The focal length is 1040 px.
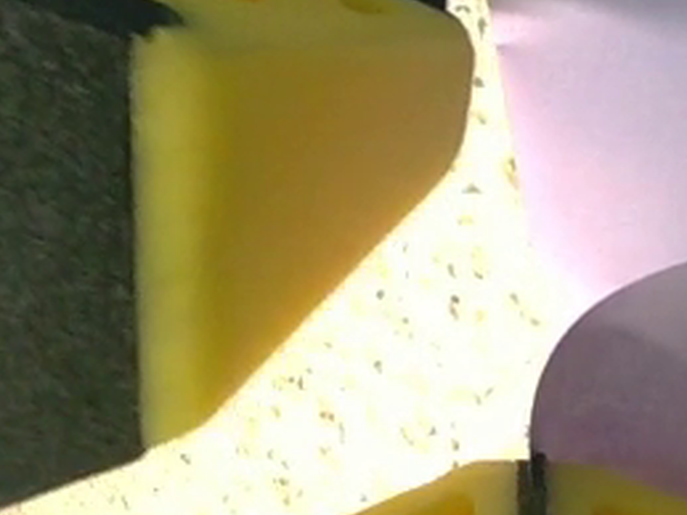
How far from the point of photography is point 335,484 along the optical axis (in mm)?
186

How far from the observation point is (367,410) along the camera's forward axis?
0.174 m

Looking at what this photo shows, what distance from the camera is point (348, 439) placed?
7.08 inches

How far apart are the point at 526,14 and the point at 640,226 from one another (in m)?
0.030

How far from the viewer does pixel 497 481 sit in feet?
0.281

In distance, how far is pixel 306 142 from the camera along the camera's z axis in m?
0.078

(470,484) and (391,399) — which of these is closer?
(470,484)

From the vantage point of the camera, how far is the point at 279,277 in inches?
3.28

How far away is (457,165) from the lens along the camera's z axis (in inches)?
5.64

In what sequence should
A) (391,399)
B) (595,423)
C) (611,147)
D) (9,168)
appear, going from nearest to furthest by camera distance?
(9,168) < (595,423) < (611,147) < (391,399)

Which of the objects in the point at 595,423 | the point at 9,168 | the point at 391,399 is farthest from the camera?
the point at 391,399

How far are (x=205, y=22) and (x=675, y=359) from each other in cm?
5.3

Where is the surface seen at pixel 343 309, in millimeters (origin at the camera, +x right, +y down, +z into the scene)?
(0, 8, 173)

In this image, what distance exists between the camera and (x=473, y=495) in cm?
8.4

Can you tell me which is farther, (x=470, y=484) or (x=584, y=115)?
(x=584, y=115)

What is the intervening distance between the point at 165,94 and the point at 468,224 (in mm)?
83

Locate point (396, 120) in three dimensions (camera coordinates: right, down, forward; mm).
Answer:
(4, -11, 87)

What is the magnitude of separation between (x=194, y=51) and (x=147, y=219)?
0.012 m

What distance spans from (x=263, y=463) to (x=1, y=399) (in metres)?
0.130

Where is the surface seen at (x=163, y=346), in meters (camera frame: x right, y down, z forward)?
(-0.012, 0.006, 0.078)

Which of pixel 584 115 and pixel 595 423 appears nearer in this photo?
pixel 595 423

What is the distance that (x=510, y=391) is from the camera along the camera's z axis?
0.144 meters

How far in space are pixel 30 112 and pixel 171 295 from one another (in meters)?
0.017
